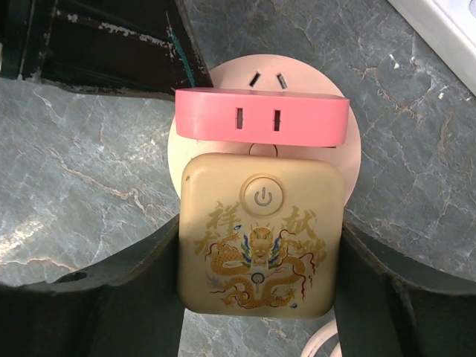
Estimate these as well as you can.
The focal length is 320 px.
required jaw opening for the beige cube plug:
5.4 cm
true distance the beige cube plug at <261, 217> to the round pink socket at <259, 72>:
8.7 cm
